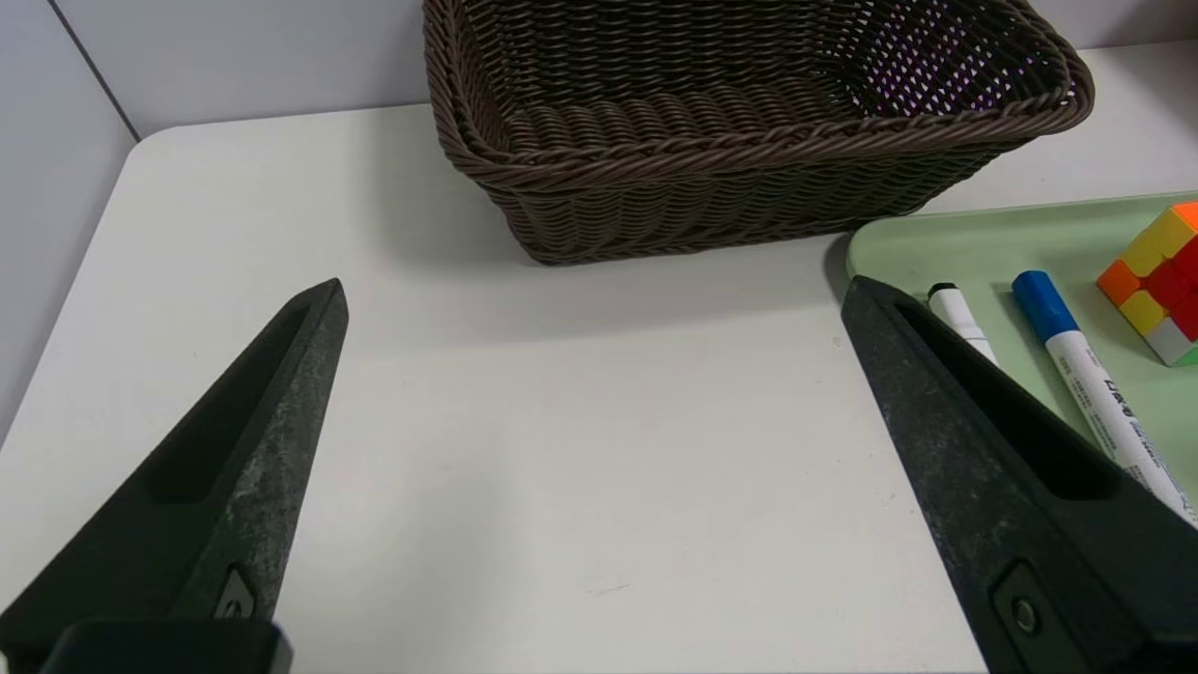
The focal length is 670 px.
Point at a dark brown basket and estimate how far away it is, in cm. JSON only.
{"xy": [749, 101], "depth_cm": 43.7}
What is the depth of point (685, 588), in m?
0.268
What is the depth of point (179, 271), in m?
0.381
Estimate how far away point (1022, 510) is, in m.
0.075
